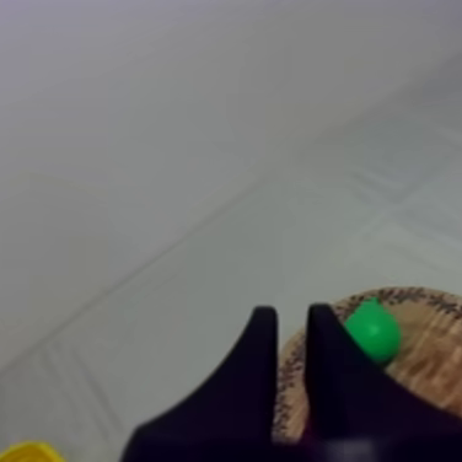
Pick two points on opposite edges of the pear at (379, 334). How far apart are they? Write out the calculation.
Real size ≈ 7.8 cm
Edges: (353, 308), (399, 353)
Apparent size = sqrt((399 - 353)^2 + (353 - 308)^2) = 64 px
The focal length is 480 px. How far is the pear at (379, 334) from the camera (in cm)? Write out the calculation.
Depth = focal length * real size / apparent size = 480 * 7.8 / 64 = 58.5 cm
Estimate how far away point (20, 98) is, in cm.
53.0
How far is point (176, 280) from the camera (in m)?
0.739
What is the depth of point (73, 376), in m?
0.645
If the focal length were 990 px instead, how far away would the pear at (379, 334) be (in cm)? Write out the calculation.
Depth = focal length * real size / apparent size = 990 * 7.8 / 64 = 120.7 cm
